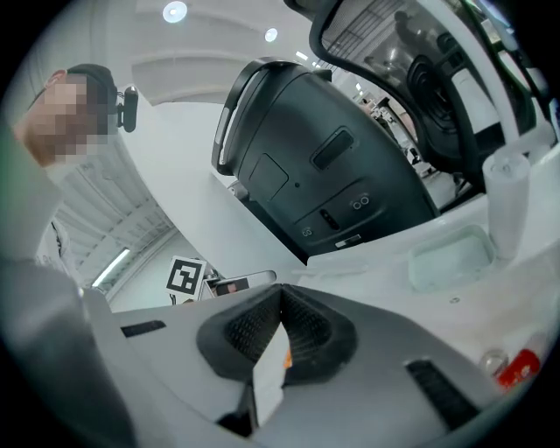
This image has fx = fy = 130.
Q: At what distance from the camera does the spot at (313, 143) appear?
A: 0.312 meters, roughly.
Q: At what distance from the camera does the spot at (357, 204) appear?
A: 0.339 meters, roughly.
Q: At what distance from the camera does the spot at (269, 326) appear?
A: 0.084 meters, roughly.
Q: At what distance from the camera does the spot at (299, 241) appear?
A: 0.565 meters, roughly.
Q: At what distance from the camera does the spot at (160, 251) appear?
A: 2.990 meters, roughly.
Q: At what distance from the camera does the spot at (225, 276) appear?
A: 0.399 meters, roughly.
